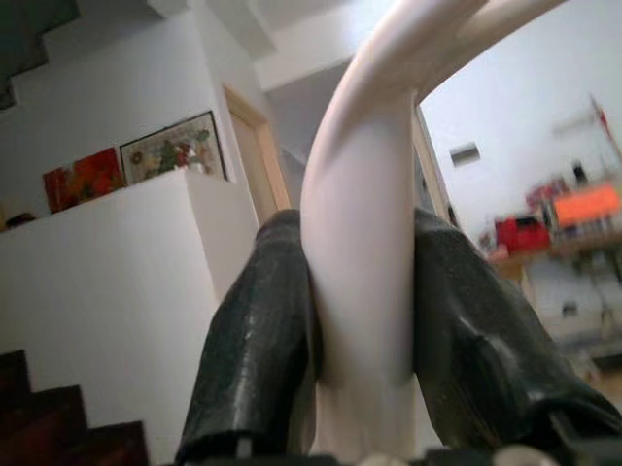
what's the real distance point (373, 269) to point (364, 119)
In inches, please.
1 inch
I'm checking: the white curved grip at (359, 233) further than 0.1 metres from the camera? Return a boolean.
false
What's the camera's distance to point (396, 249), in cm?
7 centimetres
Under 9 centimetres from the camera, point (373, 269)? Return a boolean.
true
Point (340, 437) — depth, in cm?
8 centimetres
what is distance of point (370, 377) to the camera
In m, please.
0.07 metres
